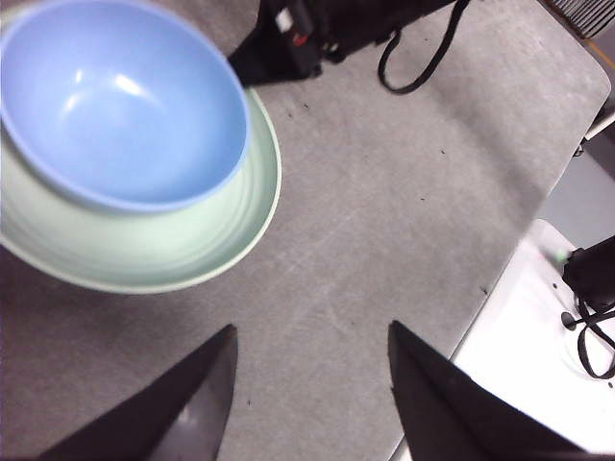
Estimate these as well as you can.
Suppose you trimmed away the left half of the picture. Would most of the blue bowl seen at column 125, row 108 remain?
No

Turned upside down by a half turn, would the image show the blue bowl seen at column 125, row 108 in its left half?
No

